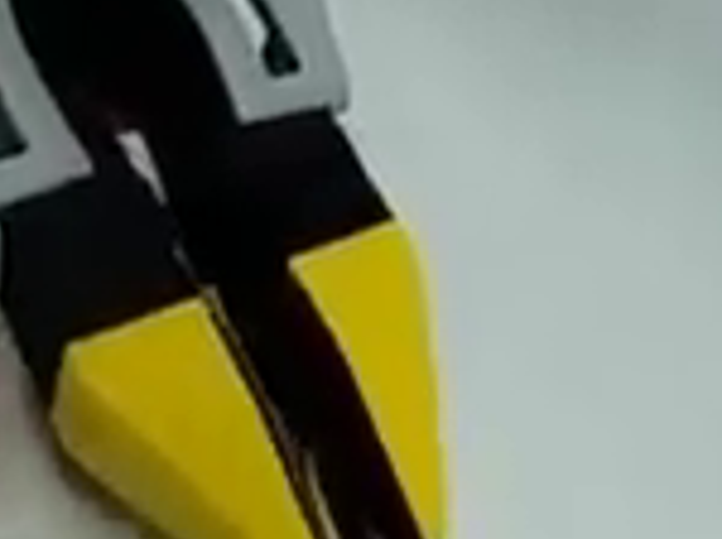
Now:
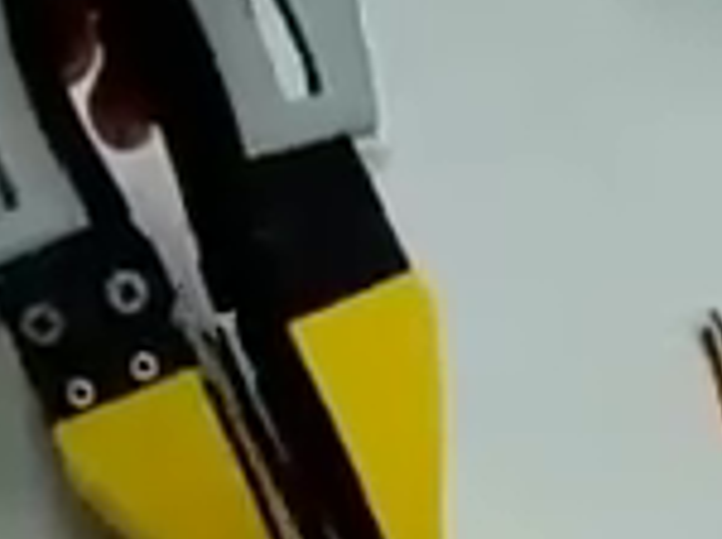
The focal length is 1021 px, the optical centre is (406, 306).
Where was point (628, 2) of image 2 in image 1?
[386, 4]
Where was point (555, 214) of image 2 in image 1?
hidden
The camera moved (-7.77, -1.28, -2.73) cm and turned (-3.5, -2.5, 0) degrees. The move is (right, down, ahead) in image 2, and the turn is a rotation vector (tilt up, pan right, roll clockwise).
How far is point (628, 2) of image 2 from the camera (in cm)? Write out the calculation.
Same point in image 1: (386, 4)
Lens distortion: too large to triangulate
Depth ≈ 37.5 cm
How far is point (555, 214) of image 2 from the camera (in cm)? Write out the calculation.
Same point in image 1: hidden, so can't triangulate
Depth ≈ 25.8 cm
